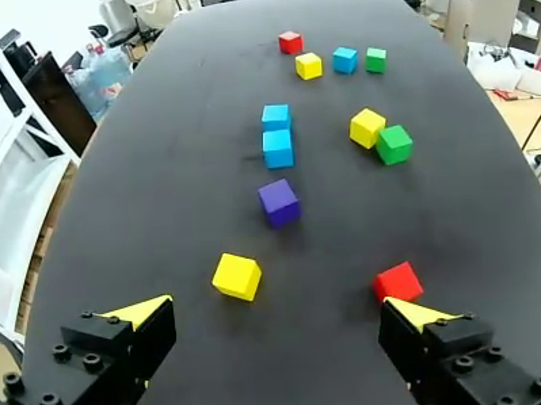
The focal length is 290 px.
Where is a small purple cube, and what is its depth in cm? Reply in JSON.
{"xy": [279, 201], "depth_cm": 26.5}
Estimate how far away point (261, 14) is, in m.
0.61
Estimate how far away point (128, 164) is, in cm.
36.8
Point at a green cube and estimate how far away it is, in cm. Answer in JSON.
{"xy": [393, 146], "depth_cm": 28.4}
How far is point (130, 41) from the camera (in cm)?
200.3
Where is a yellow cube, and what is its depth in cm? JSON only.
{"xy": [366, 123], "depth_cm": 30.6}
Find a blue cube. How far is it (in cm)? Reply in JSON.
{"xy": [277, 140], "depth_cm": 31.0}
